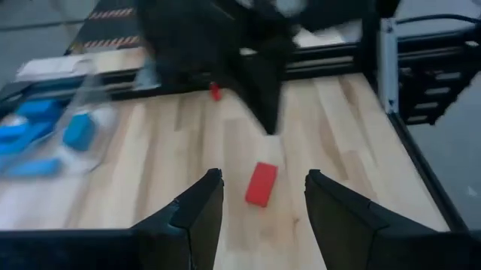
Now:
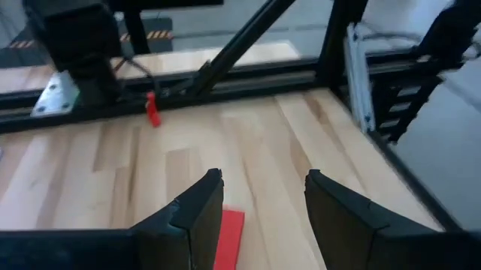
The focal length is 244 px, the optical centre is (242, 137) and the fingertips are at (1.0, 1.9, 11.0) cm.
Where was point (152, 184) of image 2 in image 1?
[214, 144]
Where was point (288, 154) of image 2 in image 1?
[317, 131]
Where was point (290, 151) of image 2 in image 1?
[319, 127]
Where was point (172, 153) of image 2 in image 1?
[228, 123]
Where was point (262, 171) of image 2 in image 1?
[294, 142]
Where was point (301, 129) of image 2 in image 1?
[331, 109]
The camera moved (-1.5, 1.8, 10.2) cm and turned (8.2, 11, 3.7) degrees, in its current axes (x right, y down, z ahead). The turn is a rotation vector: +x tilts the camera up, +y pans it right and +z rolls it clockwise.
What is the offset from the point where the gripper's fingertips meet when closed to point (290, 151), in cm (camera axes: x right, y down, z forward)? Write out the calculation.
Same point in image 1: (319, 127)
Lens distortion: small
Corrected for the turn = (319, 127) rotated by (-8.2, -11, -3.7) degrees = (270, 158)
Shift in x = 270 − 290 = -20 px
Pixels from centre = 270 − 242 = 28 px
Depth = (focal length × move right − pixels from centre × move ahead) ÷ shift = (244 × (-1.5) − 28 × 10.2) ÷ (-20) = (-366 − 285.6) ÷ (-20) = -651.6 ÷ (-20) = 32.6 cm
Right of the camera = (x − centre x) × depth ÷ focal length = (290 − 242) × 32.6 ÷ 244 = 6.4 cm
Down from the camera = (y − centre y) × depth ÷ focal length = (151 − 137) × 32.6 ÷ 244 = 1.9 cm
From the fingertips = (right, down, depth) − fingertips = (6.4, 1.9, 32.6) − (1.0, 1.9, 11.0) = (5.4, 0.0, 21.6) cm
Is that point where the fingertips would close? no
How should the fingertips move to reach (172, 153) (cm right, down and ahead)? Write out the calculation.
Same point in image 1: (228, 123)
Lens distortion: small
Corrected for the turn = (228, 123) rotated by (-8.2, -11, -3.7) degrees = (180, 161)
Shift in x = 180 − 172 = 8 px, too small to triangulate
Estimated depth ≈ 31.4 cm
Right of the camera = (x − centre x) × depth ÷ focal length = (172 − 242) × 31.4 ÷ 244 = -9.0 cm
Down from the camera = (y − centre y) × depth ÷ focal length = (153 − 137) × 31.4 ÷ 244 = 2.1 cm
From the fingertips = (right, down, depth) − fingertips = (-9.0, 2.1, 31.4) − (1.0, 1.9, 11.0) = (-10.0, 0.2, 20.4) cm
Is that point where the fingertips would close? no
